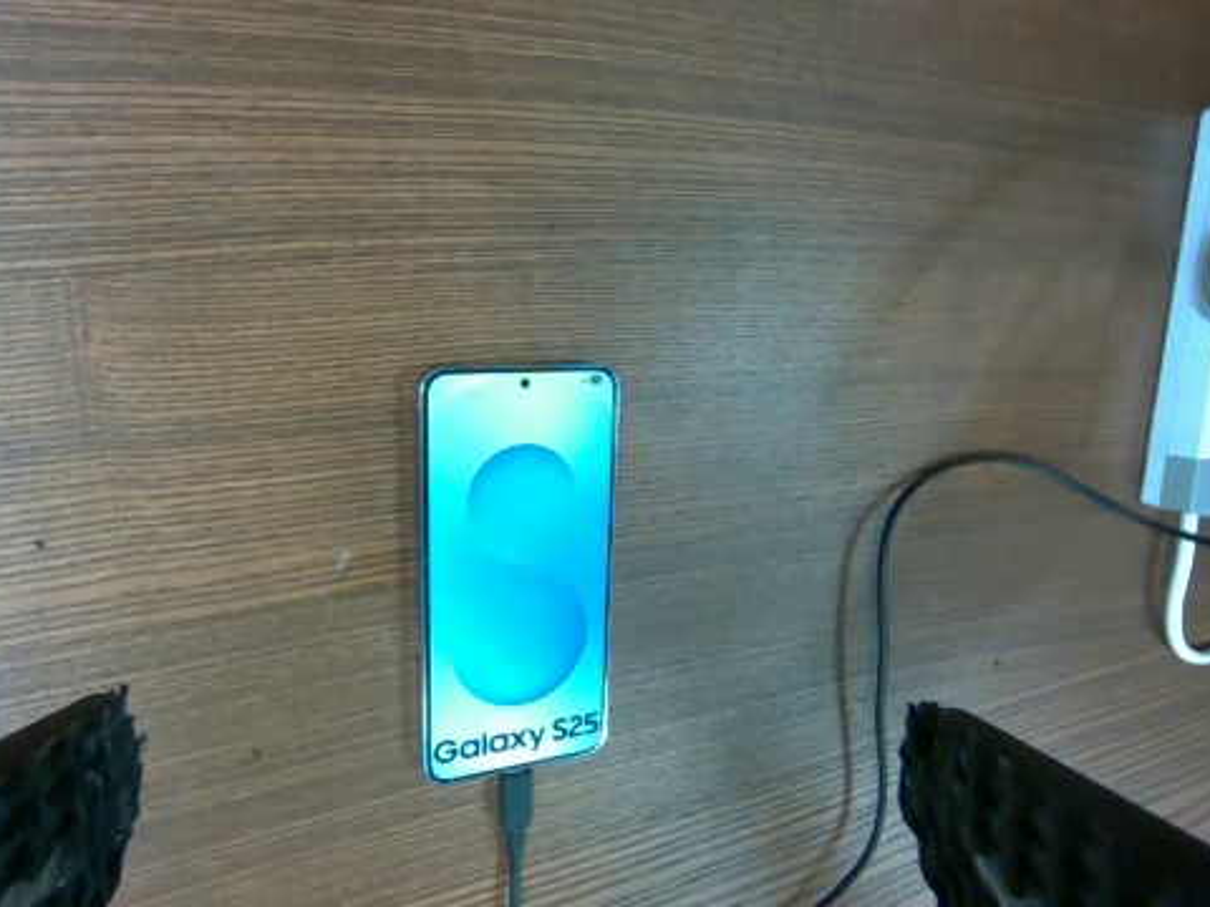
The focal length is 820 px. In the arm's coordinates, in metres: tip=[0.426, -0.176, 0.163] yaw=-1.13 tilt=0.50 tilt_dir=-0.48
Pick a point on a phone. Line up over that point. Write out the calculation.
Phone: at (520, 424)
Going straight down, the gripper lands at: (308, 479)
Gap right in the image ≈ 0.068 m
Gap up in the image ≈ 0.015 m
Image right, in the arm's axes = (cos(yaw), sin(yaw)) = (cos(-1.13), sin(-1.13)) = (0.427, -0.904)
Image up, in the arm's axes = (-sin(yaw), cos(yaw)) = (0.904, 0.427)
Move = gap right × image right + gap up × image up = 0.068 × (0.427, -0.904) + 0.015 × (0.904, 0.427) = (0.043, -0.055) m
New position = tip + move = (0.426, -0.176) + (0.043, -0.055) = (0.469, -0.231) m
Length of the move = √(0.043² + (-0.055)²) = 0.070 m
Lined up to begin with (within 0.02 m)? 0.070 ≥ 0.02, so no
